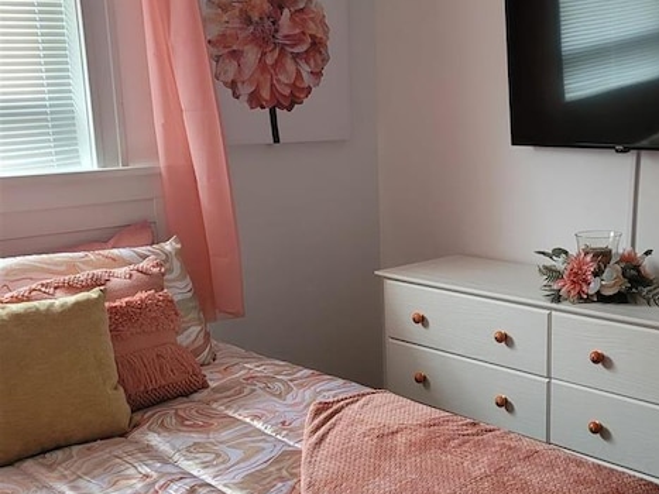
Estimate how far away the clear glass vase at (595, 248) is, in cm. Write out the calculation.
Edges: (576, 245), (619, 245)
True size ≈ 14.3 cm
Size in pixels = 619 − 576 = 43 px
Focal length ≈ 910 px
Distance = focal length × true size / size in pixels = 910 × 14.3 / 43 = 302.6 cm
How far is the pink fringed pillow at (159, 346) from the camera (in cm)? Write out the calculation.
Edges: (135, 294), (169, 401)
True size ≈ 30.7 cm
Size in pixels = √((169 − 135)² + (401 − 294)²) = 112 px
Distance = focal length × true size / size in pixels = 910 × 30.7 / 112 = 249.4 cm
